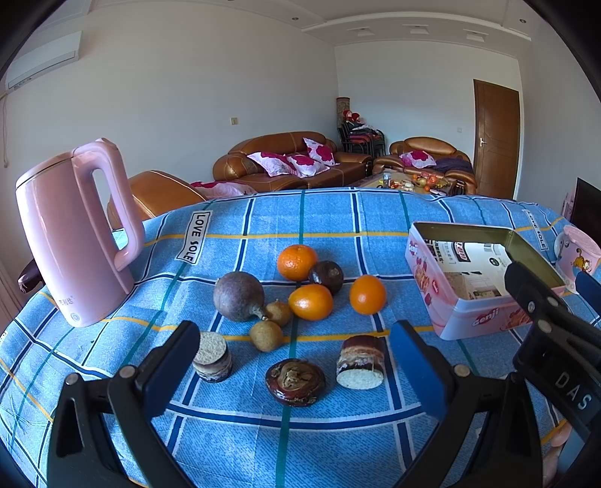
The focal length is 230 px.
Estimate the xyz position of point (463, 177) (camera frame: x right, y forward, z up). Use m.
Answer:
(2.271, 2.322, 1.056)

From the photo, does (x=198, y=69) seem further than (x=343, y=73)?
No

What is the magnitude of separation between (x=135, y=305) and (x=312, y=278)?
0.222 m

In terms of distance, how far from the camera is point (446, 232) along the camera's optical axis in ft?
0.874

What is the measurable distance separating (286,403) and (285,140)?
3.006m

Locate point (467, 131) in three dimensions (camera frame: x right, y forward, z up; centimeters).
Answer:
(297.4, 263.6, 214.6)

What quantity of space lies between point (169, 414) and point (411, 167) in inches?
135.05

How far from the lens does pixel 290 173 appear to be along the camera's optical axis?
215.4cm

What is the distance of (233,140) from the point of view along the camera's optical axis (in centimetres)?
239.2

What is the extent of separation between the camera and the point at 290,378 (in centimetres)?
13.7

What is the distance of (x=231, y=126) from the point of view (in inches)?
90.73

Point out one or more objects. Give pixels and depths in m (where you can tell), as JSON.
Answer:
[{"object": "tall pink kettle", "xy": [74, 240]}, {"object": "large purple passion fruit", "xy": [238, 295], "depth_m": 0.191}]

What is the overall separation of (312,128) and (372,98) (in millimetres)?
1439

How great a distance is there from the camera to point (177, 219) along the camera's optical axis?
342 millimetres

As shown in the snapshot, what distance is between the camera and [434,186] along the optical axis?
5.383ft

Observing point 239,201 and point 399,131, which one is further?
point 399,131

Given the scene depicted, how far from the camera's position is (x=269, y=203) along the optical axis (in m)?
0.342

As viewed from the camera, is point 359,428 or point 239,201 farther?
point 239,201
